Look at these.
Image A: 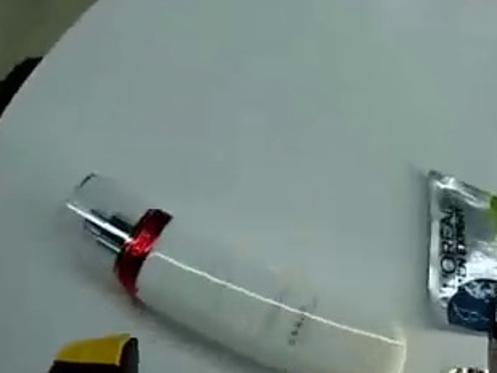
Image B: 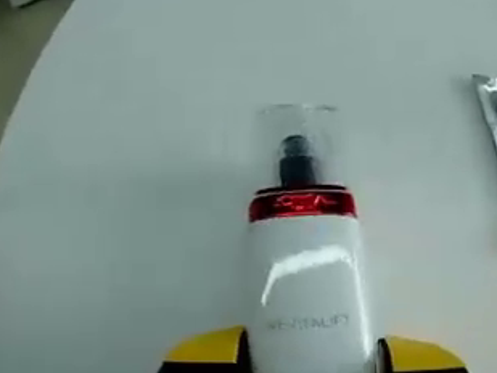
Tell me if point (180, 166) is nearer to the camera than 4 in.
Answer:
No
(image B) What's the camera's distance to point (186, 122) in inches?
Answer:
7.1
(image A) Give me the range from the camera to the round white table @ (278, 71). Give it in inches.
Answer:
10.3
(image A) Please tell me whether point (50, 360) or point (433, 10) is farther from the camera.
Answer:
point (433, 10)
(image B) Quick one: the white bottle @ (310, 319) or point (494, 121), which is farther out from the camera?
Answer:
point (494, 121)
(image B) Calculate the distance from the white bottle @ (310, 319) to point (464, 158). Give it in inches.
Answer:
4.8
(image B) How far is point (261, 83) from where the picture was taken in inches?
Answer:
7.4
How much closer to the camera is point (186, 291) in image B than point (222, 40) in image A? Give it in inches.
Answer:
5.4
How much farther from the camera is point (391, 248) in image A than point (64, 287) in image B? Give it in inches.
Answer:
1.9
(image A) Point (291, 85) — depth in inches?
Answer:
10.1
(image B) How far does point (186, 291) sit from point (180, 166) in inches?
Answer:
2.4
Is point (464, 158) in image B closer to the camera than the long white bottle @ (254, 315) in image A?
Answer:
No
